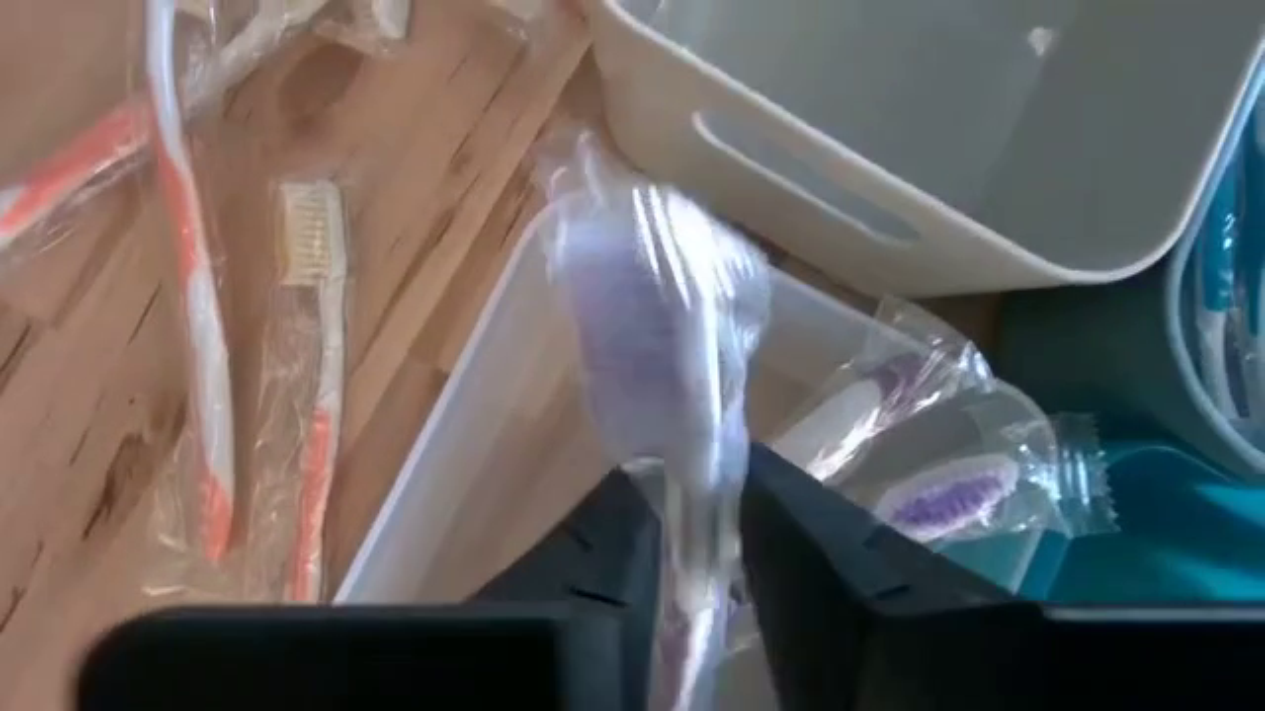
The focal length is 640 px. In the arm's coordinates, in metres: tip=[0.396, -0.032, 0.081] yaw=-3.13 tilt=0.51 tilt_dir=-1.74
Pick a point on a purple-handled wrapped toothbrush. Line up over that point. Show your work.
Purple-handled wrapped toothbrush: pixel (653, 336)
Where the gripper would land: (706, 463)
Error right in the picture ≈ -0.010 m
Error up in the picture ≈ 0.020 m
Picture right, in the arm's axes = (cos(yaw), sin(yaw)) = (cos(-3.13), sin(-3.13)) = (-1.000, -0.012)
Picture up, in the arm's axes = (-sin(yaw), cos(yaw)) = (0.012, -1.000)
Move = error right × picture right + error up × picture up = -0.010 × (-1.000, -0.012) + 0.020 × (0.012, -1.000) = (0.010, -0.020) m
Target = tip + move = (0.396, -0.032) + (0.010, -0.020) = (0.406, -0.052) m
Distance to move = √(0.010² + (-0.020)²) = 0.022 m
Lined up before the move (within 0.02 m)? 0.022 ≥ 0.02, so no
